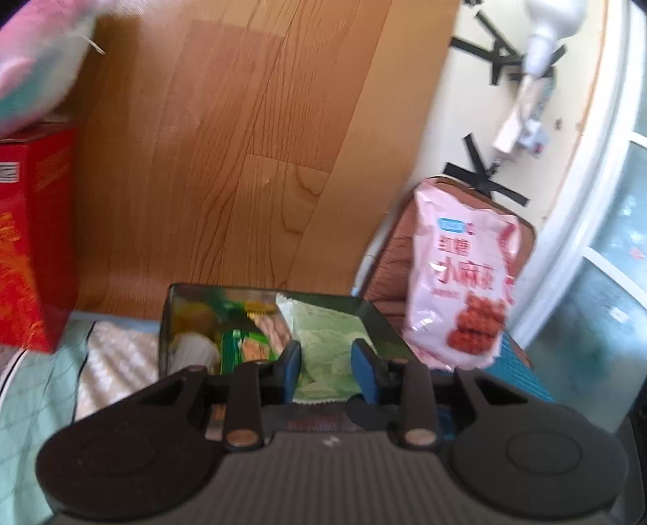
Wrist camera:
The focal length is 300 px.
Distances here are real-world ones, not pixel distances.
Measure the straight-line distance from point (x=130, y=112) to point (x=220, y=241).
Around 17.2 cm.
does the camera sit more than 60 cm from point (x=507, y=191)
No
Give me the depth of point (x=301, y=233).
Roughly 34.0 cm.
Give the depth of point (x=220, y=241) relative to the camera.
It's roughly 31.2 cm from the lens.
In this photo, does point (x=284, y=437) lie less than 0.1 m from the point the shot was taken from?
Yes
